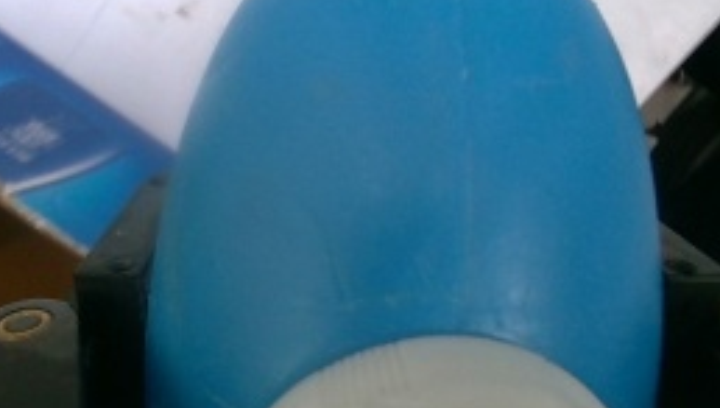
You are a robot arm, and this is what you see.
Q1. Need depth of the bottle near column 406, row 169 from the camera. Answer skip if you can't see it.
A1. about 6.8 centimetres

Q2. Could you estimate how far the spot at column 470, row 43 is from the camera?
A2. about 7.4 centimetres

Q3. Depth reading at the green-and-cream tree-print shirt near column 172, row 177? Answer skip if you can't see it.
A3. skip

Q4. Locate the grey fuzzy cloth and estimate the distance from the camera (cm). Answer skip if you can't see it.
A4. skip

